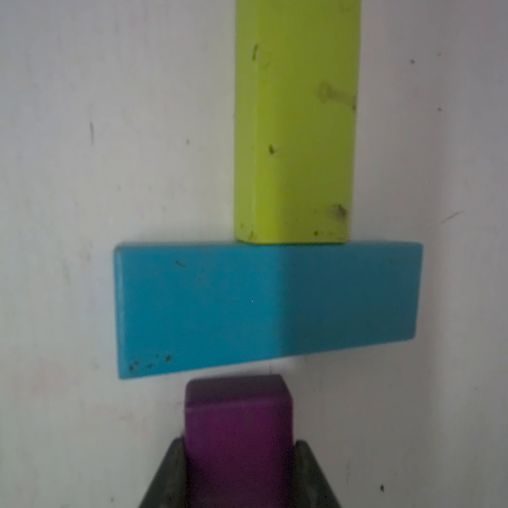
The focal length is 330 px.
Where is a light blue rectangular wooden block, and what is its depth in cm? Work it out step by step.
Position in the image: (212, 304)
Edges: (268, 245), (270, 357)
Size in the image = sqrt((270 - 268)**2 + (357 - 245)**2) = 112 px
Real size ~ 2.9 cm
Distance = focal length * real size / size in the image = 330 * 2.9 / 112 = 8.5 cm
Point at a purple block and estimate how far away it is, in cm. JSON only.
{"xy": [238, 410], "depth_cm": 8.5}
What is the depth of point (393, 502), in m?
0.135
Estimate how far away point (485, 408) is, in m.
0.147
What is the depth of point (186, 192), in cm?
9.2
